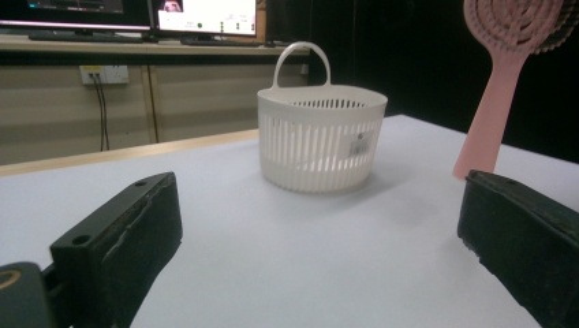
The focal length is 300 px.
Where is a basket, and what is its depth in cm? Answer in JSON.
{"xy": [320, 120], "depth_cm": 29.4}
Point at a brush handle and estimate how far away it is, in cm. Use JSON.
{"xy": [479, 153], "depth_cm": 24.5}
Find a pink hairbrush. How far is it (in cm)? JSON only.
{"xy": [519, 28], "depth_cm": 21.1}
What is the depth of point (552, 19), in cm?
20.1
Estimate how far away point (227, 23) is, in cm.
175.4
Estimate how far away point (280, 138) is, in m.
0.32
